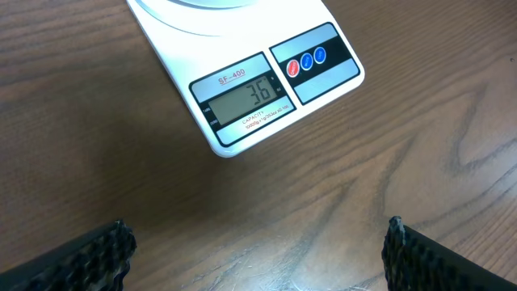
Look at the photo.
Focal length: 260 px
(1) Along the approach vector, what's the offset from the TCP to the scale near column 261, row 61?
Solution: Approx. 148 millimeters.
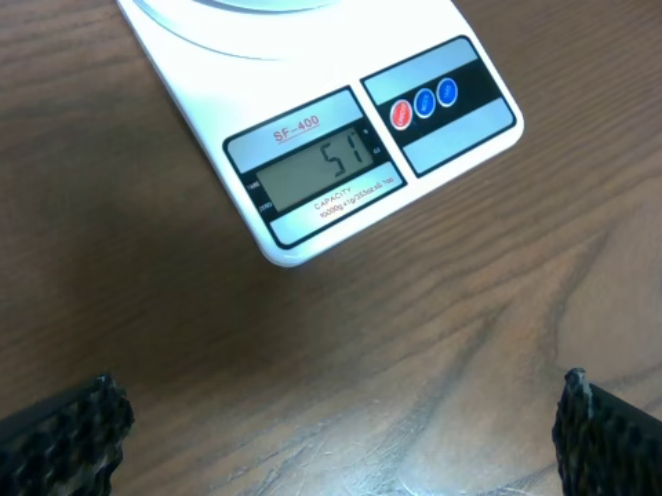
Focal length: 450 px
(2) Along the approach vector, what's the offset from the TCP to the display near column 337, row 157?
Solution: Approx. 131 millimeters.
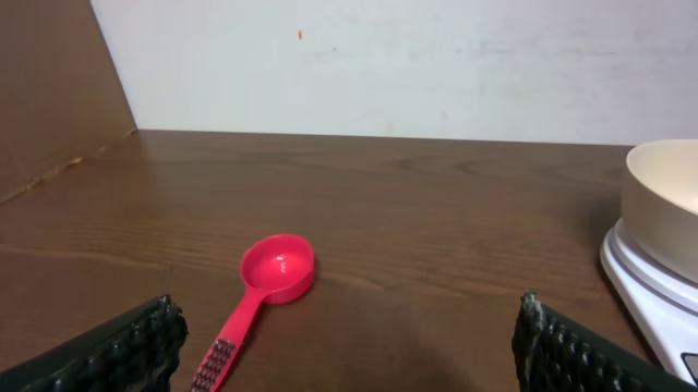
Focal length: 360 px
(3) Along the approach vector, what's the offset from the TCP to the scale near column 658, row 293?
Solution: Approx. 140 millimeters.
